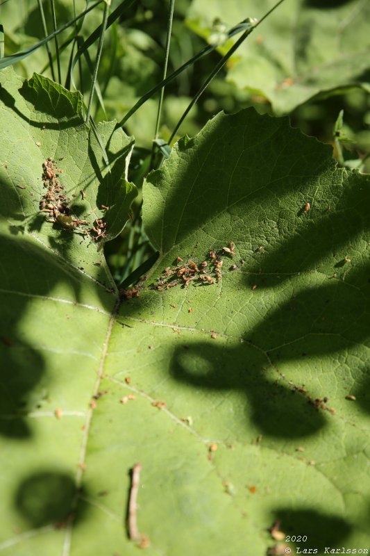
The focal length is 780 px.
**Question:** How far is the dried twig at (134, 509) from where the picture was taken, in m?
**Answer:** Around 0.430 metres.

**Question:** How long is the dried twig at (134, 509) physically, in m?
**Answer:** Around 0.045 metres.

